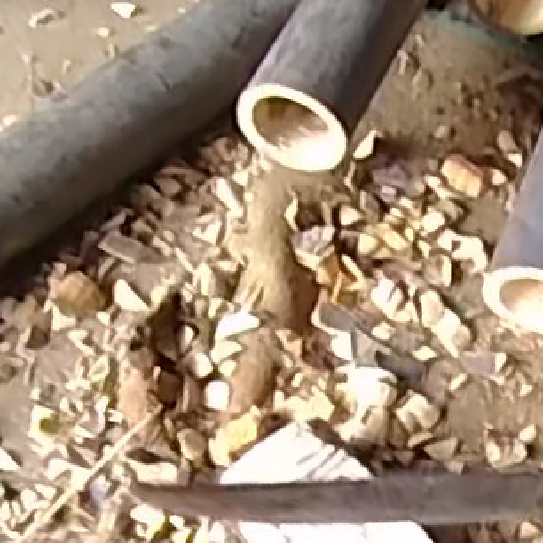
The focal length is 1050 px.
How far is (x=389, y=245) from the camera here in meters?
0.661

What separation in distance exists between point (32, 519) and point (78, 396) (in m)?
0.077

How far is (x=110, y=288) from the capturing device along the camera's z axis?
0.643 metres

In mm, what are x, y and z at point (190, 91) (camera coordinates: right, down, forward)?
(-51, -114, 669)

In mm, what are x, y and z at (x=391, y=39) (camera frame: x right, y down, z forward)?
(71, -138, 633)

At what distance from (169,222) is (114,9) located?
8.66 inches

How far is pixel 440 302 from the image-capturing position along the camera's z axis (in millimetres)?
642

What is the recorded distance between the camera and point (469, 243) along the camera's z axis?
0.667 m

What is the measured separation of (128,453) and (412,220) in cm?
24.0

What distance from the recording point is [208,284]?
0.631 m

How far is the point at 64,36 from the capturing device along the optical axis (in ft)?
2.579

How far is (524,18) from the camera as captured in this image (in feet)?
2.416

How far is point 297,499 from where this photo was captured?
35.8 cm

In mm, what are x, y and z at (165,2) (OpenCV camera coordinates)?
(-81, -207, 817)

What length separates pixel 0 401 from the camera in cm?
59.6

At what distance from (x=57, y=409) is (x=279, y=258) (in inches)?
6.21
